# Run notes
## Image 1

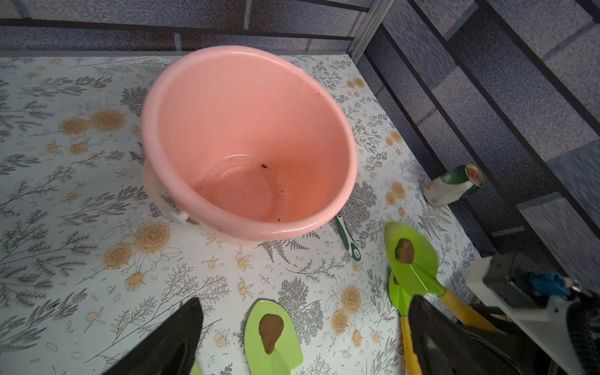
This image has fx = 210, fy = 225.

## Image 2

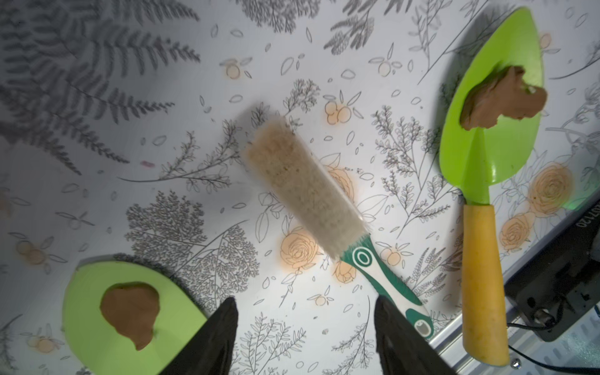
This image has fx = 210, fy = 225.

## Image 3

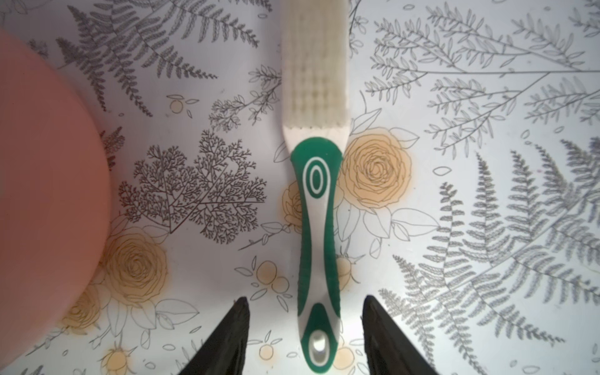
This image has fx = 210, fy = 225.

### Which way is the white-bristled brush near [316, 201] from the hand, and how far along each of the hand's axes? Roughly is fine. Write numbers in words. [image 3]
one centimetre to the right, then three centimetres up, then three centimetres forward

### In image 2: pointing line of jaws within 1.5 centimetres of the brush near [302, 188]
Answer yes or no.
no

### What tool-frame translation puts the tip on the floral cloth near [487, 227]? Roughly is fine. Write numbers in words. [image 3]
ten centimetres to the right, then two centimetres up, then three centimetres forward

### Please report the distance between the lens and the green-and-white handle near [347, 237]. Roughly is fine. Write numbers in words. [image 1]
forty centimetres

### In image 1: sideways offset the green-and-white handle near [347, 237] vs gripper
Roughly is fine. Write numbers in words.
eight centimetres to the right

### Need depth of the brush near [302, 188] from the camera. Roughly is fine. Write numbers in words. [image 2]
eleven centimetres

